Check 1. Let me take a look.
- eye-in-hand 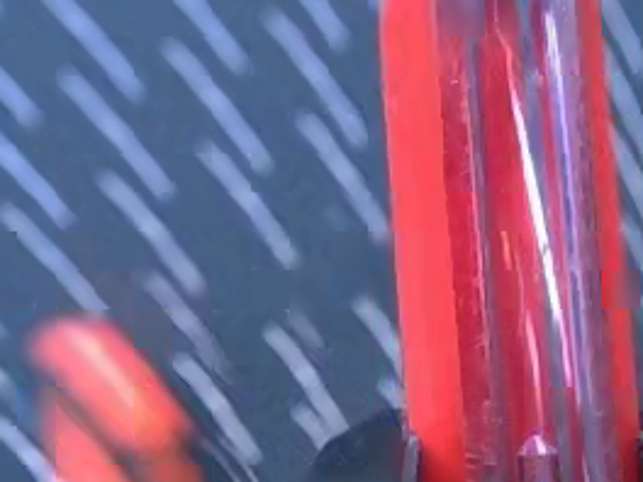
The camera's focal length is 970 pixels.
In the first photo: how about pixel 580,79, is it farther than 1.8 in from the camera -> Yes
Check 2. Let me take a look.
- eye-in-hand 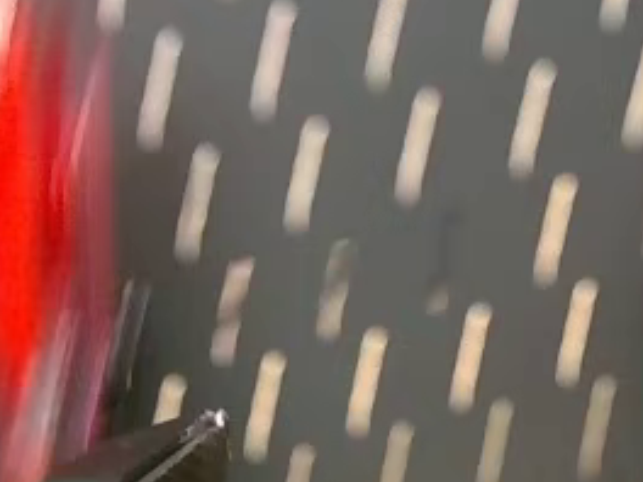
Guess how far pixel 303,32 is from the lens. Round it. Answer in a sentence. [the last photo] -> The camera is 7 in from pixel 303,32.
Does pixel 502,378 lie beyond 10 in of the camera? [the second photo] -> No
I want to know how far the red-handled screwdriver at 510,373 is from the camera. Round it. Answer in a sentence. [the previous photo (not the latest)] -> The red-handled screwdriver at 510,373 sits about 3 in away.
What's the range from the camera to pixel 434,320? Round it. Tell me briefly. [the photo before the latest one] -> About 4 in from the camera.
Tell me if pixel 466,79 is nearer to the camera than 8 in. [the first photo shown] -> Yes
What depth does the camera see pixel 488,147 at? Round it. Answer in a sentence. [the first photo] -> It's 4 in away.
